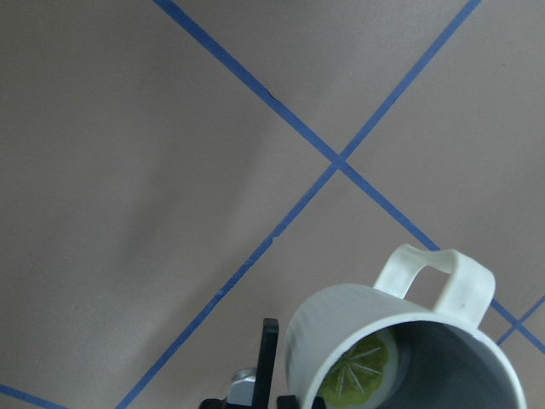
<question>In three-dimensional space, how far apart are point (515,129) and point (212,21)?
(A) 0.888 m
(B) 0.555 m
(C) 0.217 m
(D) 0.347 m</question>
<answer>D</answer>
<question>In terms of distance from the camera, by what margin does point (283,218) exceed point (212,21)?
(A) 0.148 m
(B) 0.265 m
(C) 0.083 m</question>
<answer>C</answer>
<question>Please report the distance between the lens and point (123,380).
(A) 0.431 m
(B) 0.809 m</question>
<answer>A</answer>
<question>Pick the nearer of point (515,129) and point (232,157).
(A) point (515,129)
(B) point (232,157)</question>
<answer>B</answer>
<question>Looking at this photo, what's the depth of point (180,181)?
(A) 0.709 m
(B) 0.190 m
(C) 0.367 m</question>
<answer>C</answer>
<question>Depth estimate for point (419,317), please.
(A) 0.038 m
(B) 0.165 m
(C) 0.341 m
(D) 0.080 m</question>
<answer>B</answer>
